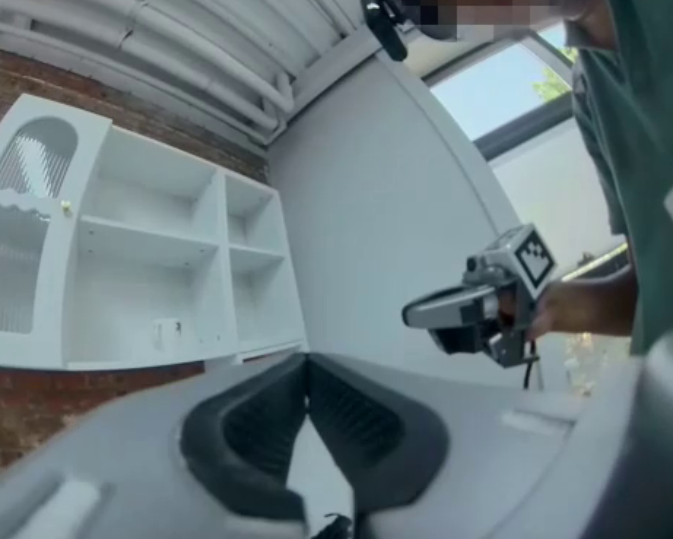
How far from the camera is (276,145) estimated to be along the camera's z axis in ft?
4.660

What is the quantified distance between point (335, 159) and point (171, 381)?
126.7cm

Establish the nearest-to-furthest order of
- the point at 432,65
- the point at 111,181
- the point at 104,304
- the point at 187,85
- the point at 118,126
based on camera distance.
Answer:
the point at 104,304, the point at 111,181, the point at 118,126, the point at 187,85, the point at 432,65

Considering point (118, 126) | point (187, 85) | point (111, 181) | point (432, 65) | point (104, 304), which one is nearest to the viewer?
point (104, 304)

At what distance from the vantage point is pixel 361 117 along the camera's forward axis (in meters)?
1.063

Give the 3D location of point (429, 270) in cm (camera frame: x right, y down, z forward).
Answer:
(36.8, 0.9, 86.2)

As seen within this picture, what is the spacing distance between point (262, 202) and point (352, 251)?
1.570 ft

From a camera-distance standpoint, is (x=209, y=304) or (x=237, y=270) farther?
(x=237, y=270)

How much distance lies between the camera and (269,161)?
1439mm

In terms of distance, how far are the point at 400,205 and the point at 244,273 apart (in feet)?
2.451

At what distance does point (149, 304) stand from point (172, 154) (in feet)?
1.627

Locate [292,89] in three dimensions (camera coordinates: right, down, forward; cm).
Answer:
(-25.7, -122.1, 119.8)

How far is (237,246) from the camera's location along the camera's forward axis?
2.105ft

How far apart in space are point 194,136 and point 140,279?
2.949 feet

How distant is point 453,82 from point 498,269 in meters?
1.596

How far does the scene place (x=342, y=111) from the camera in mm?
1133

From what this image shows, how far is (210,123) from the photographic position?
1027mm

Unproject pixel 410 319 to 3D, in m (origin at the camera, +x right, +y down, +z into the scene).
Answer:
(0.078, 0.052, 0.229)

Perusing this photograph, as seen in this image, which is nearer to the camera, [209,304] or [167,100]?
[209,304]

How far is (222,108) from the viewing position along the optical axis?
0.949 m

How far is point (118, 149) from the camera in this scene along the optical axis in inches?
16.12

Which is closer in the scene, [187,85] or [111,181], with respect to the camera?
[111,181]

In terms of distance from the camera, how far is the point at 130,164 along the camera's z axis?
1.563 ft
